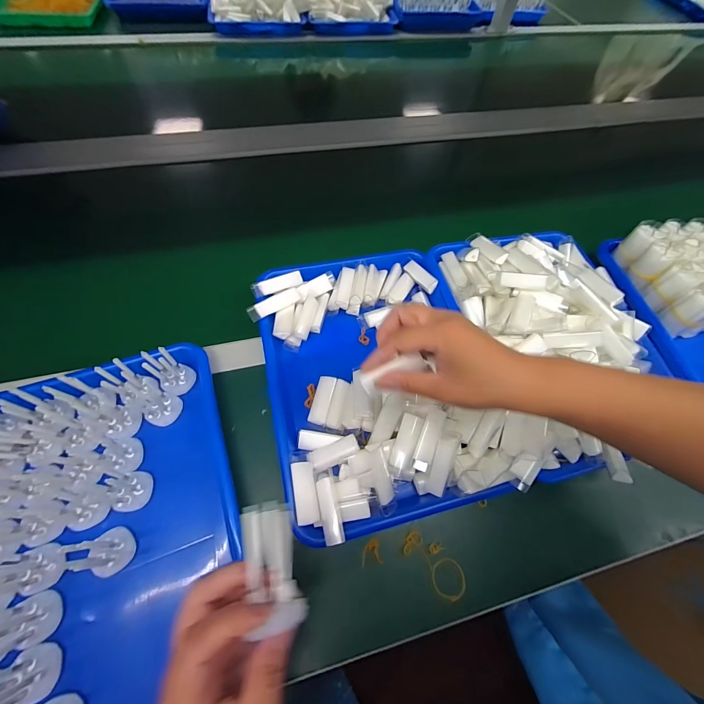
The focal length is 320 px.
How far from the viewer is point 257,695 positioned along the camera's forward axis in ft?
0.553

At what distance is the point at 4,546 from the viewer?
281mm

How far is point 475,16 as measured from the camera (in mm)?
874

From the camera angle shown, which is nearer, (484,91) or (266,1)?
(266,1)

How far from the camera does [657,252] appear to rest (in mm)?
412

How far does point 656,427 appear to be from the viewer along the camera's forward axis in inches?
8.44

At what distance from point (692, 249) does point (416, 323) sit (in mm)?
430

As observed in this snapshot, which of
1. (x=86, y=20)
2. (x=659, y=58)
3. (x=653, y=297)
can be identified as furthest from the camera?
(x=659, y=58)

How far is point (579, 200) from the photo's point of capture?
5.092 ft

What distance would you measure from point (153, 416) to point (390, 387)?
262mm

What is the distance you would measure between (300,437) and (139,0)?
115.8 centimetres

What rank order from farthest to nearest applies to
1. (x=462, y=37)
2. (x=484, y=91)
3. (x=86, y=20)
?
(x=484, y=91) > (x=462, y=37) > (x=86, y=20)

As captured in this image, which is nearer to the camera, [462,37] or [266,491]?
[266,491]

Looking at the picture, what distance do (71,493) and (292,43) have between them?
111.8 centimetres

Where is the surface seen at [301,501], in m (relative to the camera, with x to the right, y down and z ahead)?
(-0.047, 0.141, 0.298)

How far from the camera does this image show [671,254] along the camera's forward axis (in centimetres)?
40.8

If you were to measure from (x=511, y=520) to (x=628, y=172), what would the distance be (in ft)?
5.784

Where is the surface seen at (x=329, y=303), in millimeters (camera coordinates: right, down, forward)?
(-29, -64, 422)

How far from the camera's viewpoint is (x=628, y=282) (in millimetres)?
439

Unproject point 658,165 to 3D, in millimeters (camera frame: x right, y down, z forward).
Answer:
(1338, -812, 1385)

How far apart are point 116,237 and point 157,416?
0.678 m

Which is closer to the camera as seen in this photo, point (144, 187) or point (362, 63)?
point (144, 187)

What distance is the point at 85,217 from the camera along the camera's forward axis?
723mm
